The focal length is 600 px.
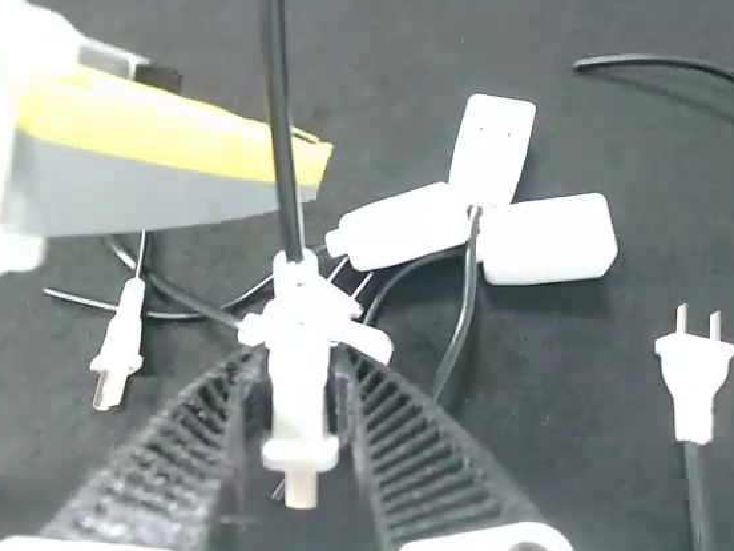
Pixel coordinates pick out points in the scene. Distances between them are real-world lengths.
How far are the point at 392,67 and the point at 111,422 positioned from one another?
213 millimetres

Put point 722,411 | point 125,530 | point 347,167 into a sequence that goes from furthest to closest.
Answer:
point 347,167 → point 722,411 → point 125,530

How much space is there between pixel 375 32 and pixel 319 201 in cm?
10.5

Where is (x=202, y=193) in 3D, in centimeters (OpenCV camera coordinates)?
(-3.2, -1.6, 11.6)

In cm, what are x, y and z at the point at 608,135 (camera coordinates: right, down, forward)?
(11.1, -6.4, 28.4)

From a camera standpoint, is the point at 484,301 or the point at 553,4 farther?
the point at 553,4

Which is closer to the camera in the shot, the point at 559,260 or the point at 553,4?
the point at 559,260

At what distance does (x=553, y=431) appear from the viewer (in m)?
0.232

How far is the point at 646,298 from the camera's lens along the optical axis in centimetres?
25.1

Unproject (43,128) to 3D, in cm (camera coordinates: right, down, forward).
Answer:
(-5.4, -2.5, 9.9)

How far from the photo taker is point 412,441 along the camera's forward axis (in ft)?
0.325

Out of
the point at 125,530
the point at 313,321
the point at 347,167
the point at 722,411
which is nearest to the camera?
the point at 125,530

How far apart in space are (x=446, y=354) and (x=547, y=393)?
0.041 m

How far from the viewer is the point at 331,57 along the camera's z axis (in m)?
0.314

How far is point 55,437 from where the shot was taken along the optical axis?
0.790 feet

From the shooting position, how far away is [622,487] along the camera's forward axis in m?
0.222

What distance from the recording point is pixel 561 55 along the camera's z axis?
1.000ft

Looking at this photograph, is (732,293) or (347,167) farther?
(347,167)

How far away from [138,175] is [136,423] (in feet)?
0.531

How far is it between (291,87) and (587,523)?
0.235 meters

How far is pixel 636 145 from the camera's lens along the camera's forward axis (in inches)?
11.06

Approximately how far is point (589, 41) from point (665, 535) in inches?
8.90

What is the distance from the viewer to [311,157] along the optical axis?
134mm
